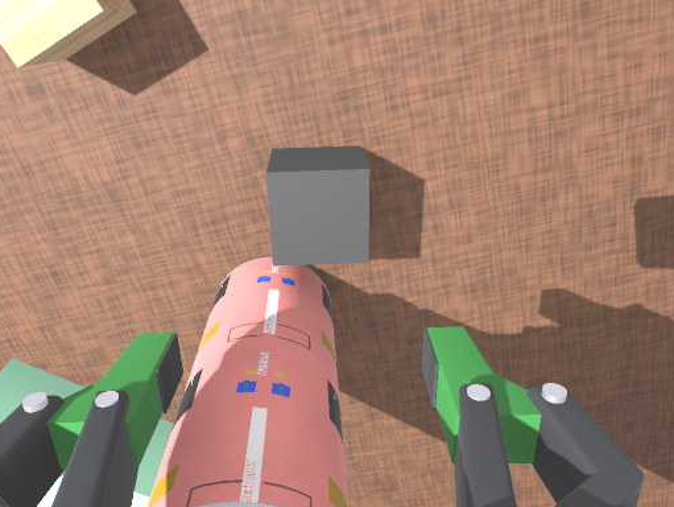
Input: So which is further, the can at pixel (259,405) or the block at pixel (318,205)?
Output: It would be the block.
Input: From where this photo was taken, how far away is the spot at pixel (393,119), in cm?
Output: It's 20.6 cm away.
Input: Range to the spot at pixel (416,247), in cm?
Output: It's 23.0 cm away.
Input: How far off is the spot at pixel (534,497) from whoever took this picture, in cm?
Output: It's 30.0 cm away.
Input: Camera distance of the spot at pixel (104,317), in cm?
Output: Roughly 23.6 cm from the viewpoint.
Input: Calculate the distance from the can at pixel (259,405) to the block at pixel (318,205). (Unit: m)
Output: Close to 0.074 m.
